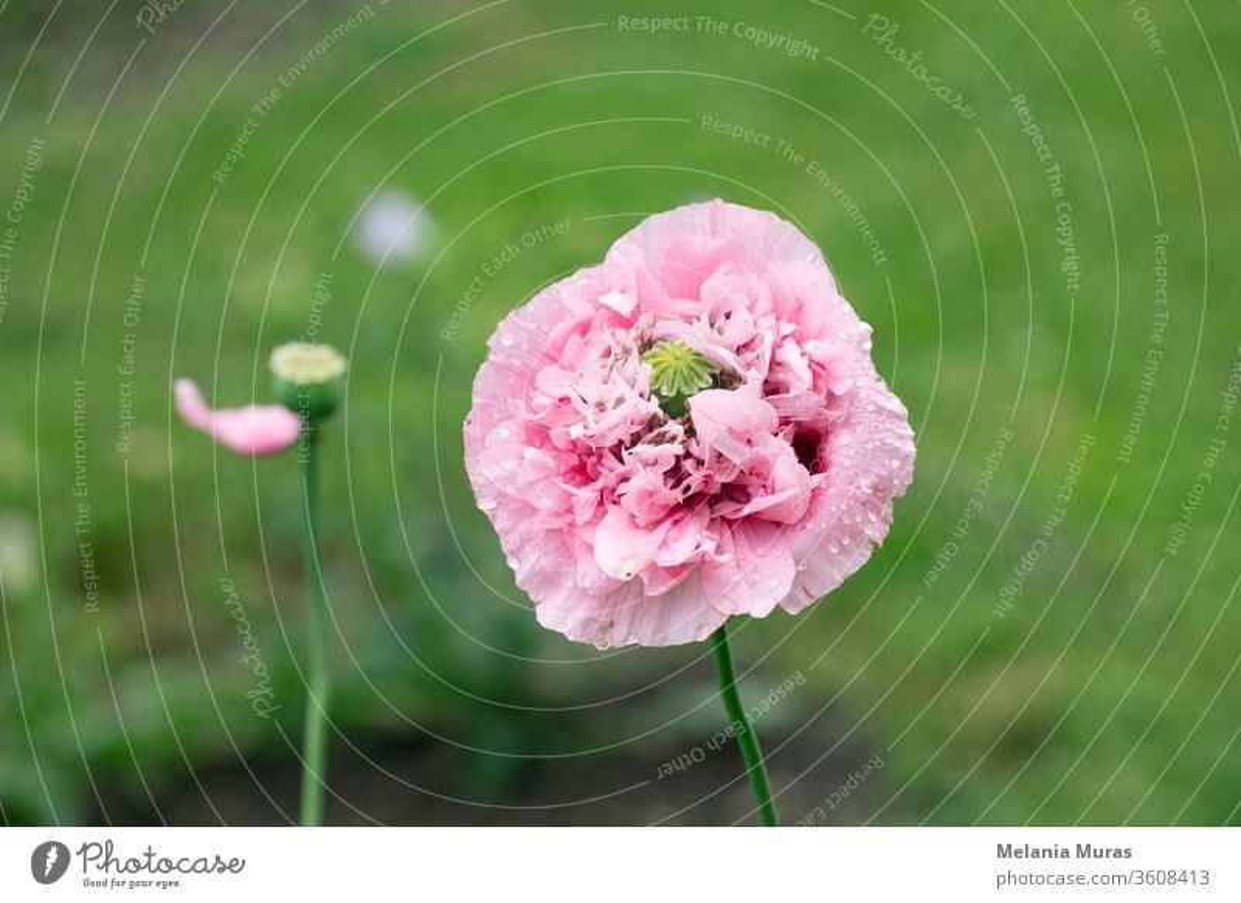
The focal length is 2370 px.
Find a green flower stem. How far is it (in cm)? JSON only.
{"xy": [317, 644], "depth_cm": 63.7}
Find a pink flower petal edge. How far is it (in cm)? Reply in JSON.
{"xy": [705, 467], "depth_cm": 51.8}
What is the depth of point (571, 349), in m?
0.529
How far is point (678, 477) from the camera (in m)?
0.524
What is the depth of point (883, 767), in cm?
83.4
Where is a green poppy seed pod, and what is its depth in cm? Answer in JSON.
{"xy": [307, 379], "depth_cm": 63.8}
